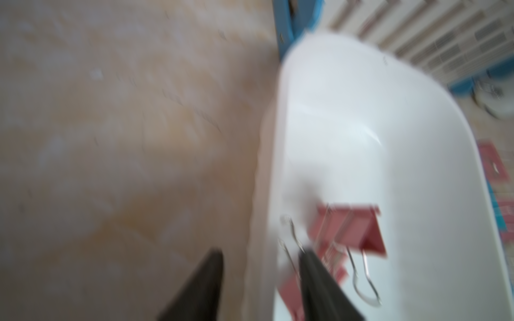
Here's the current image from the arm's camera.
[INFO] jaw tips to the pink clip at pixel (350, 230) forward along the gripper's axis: 0.02 m
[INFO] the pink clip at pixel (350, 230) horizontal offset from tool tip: Right 0.06 m
